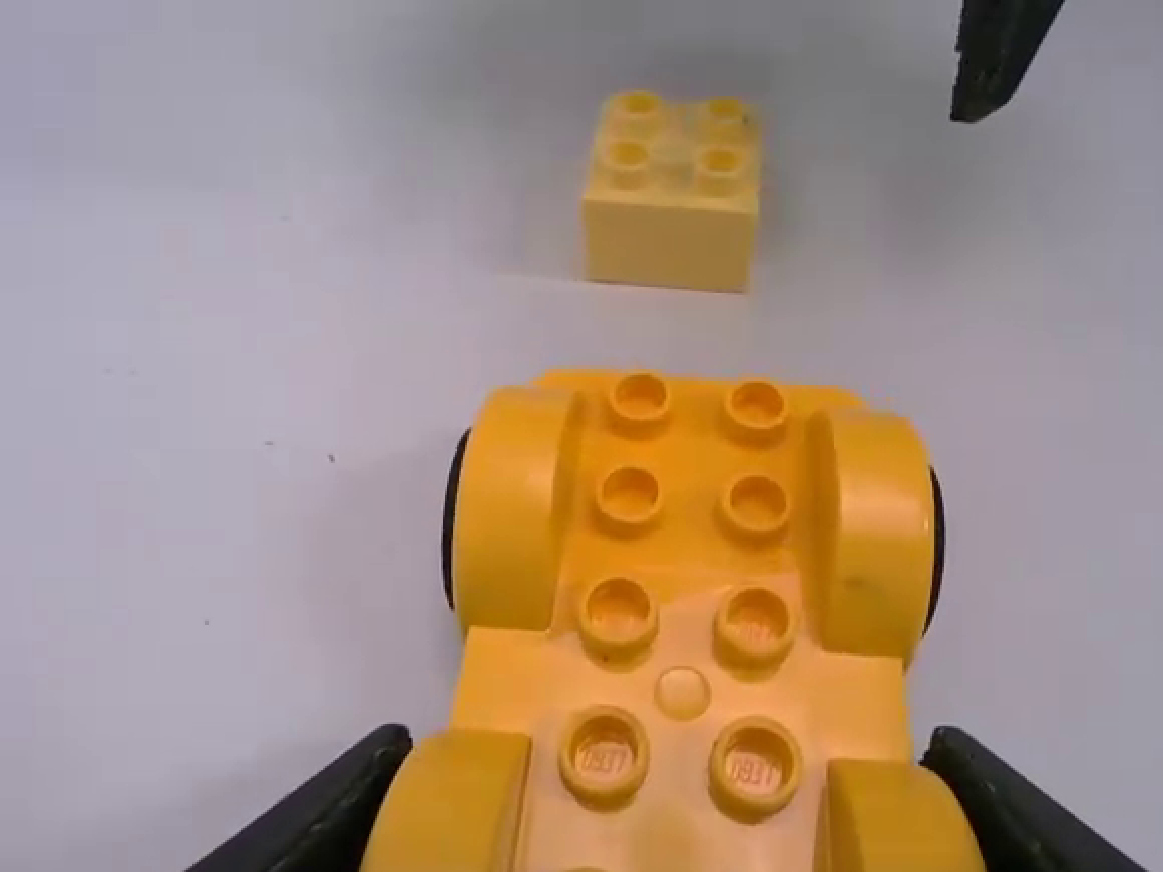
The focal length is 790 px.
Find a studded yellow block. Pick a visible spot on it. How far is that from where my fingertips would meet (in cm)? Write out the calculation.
Where the fingertips would meet: pixel (662, 772), depth ≈ 9.5 cm
Studded yellow block: pixel (670, 195), depth ≈ 14.0 cm
Forward = object depth − fingertip depth = 14.0 − 9.5 = 4.5 cm
Right of the fingertips ≈ 0.2 cm
Down from the fingertips ≈ -8.7 cm
Distance = √(forward² + right² + down²) = √(4.5² + 0.2² + (-8.7)²) = 9.8 cm
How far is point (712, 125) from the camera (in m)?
0.149
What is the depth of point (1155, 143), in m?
0.193
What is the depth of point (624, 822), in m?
0.082
